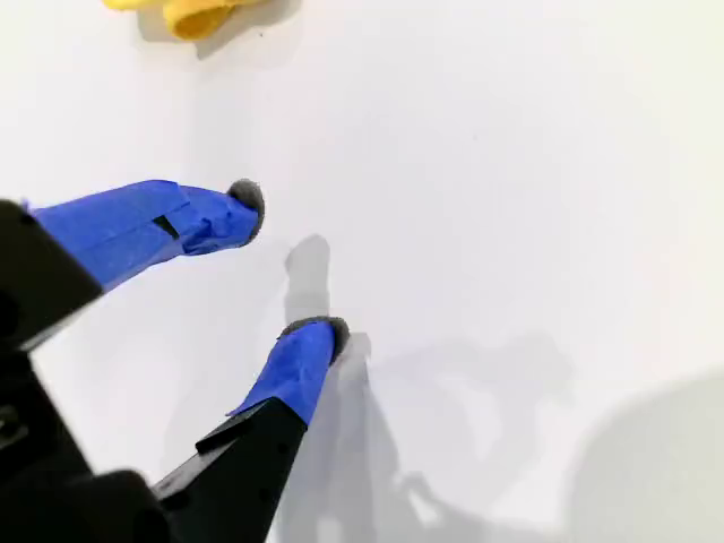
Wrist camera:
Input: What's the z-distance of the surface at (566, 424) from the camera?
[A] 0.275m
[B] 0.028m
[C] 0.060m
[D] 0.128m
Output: [D] 0.128m
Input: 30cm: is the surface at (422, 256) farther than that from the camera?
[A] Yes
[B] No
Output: [B] No
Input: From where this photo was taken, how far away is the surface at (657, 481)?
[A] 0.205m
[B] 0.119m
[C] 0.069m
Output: [B] 0.119m
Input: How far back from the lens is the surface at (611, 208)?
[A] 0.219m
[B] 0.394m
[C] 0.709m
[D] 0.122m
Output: [D] 0.122m
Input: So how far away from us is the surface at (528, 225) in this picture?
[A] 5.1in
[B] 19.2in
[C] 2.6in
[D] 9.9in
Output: [A] 5.1in
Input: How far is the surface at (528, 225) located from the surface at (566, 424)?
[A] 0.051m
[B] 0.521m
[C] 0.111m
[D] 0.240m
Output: [A] 0.051m
